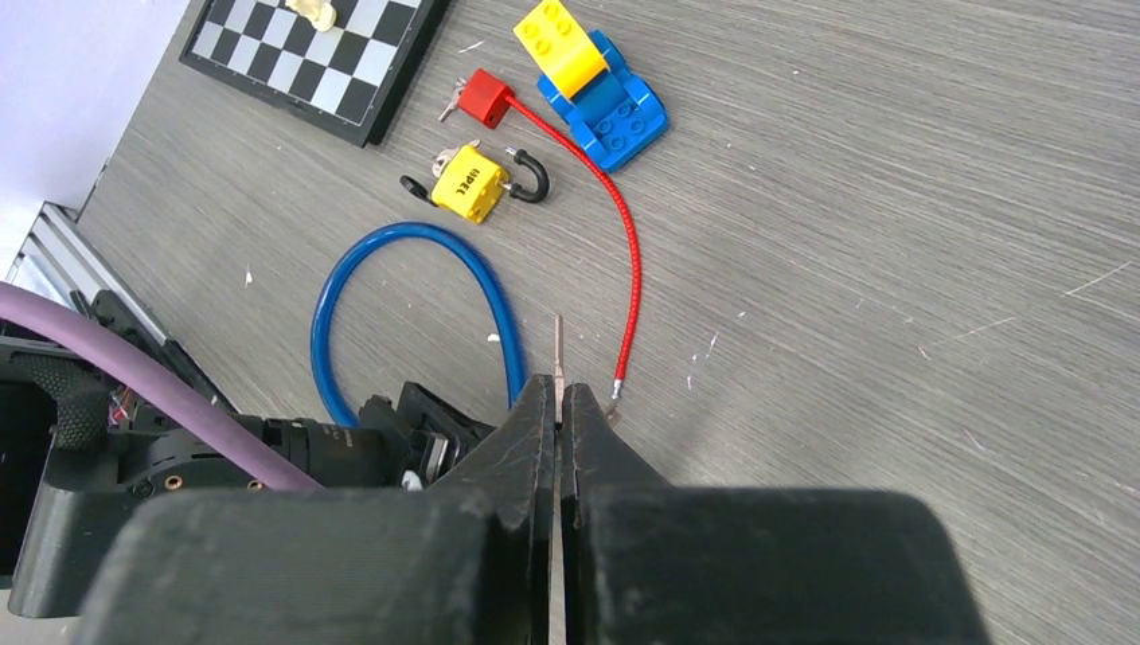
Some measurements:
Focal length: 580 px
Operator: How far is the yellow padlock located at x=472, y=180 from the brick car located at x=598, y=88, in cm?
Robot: 10.9 cm.
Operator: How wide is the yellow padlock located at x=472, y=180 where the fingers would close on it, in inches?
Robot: 1.8 in.
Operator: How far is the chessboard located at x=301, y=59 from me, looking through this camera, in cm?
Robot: 52.3 cm.
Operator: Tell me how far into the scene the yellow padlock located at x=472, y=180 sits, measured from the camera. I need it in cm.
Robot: 41.2 cm.
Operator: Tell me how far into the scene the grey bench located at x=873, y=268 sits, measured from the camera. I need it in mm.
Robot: 319 mm.
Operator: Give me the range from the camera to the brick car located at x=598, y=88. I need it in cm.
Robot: 36.9 cm.
